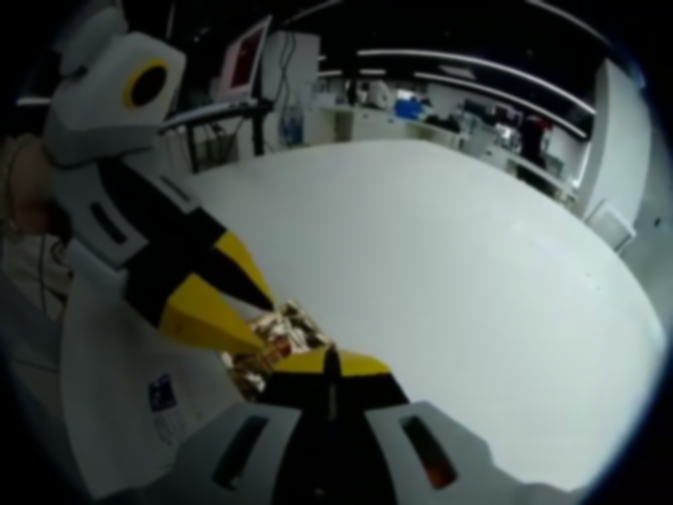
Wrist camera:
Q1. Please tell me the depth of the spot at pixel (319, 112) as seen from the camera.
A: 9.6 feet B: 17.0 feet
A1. A

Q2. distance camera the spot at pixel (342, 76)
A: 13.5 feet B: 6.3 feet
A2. A

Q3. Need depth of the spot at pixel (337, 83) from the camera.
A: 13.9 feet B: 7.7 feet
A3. A

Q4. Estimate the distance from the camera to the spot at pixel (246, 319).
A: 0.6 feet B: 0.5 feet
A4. B

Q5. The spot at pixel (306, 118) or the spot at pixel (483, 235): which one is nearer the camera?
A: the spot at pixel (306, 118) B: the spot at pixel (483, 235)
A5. B

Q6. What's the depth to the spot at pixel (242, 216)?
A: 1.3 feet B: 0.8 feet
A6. B

